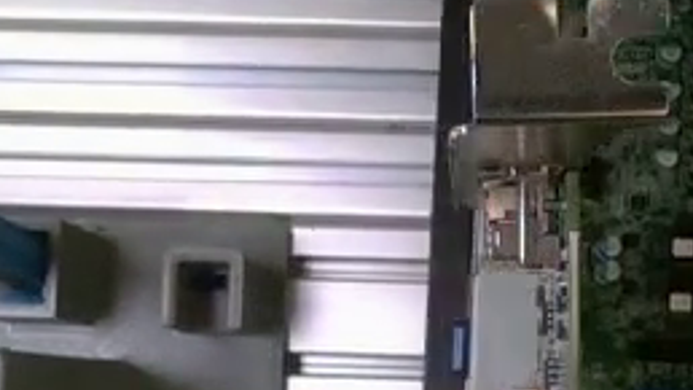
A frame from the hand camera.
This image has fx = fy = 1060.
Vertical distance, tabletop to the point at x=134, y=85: 0.0 inches.
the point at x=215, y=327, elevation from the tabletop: 0.8 inches.
